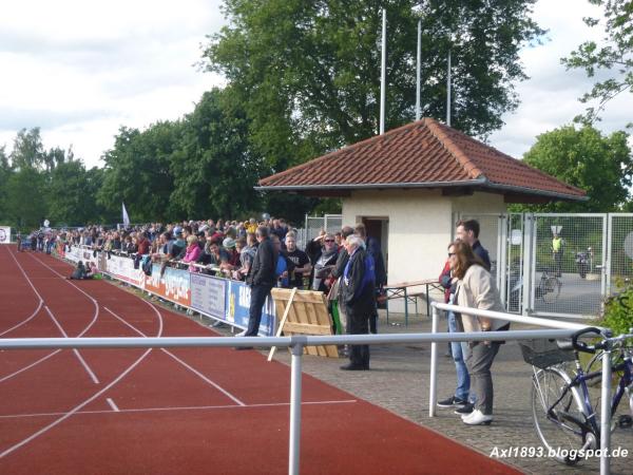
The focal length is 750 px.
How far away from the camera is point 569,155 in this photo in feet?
199

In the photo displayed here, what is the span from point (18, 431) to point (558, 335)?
3738 mm

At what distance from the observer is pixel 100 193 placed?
66.6 meters

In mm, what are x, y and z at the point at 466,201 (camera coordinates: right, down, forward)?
(3603, -872, 17922)

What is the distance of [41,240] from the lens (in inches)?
2714

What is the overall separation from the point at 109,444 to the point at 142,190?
59.9 metres

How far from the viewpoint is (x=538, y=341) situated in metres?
5.49

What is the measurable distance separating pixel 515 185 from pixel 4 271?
2999 cm

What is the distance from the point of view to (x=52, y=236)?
214 feet

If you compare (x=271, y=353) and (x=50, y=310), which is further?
(x=50, y=310)

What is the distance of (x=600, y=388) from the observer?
5.16m

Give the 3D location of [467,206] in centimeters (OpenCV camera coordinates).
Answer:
(364, -75, 1798)

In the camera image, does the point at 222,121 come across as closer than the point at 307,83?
No

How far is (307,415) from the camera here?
5.77m

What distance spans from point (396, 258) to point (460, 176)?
9.20ft

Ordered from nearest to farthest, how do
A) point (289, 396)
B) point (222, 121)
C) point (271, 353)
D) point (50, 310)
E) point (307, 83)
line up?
point (289, 396) → point (271, 353) → point (50, 310) → point (307, 83) → point (222, 121)

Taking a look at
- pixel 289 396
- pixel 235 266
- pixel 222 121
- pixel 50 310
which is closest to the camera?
pixel 289 396

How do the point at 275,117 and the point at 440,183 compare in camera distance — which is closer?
the point at 440,183

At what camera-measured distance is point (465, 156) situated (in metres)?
17.8

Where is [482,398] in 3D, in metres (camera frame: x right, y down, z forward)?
(1.55, 1.50, 6.97)

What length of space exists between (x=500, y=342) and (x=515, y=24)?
34513 millimetres

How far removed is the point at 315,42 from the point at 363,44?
265cm

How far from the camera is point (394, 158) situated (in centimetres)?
1934
